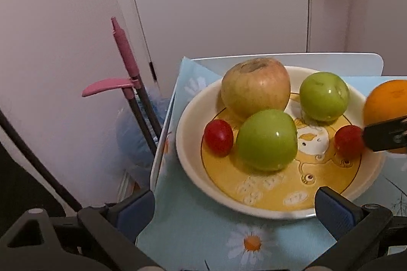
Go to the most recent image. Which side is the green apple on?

Right.

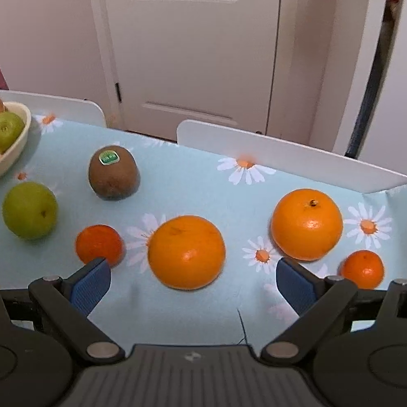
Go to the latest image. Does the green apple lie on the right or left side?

Left.

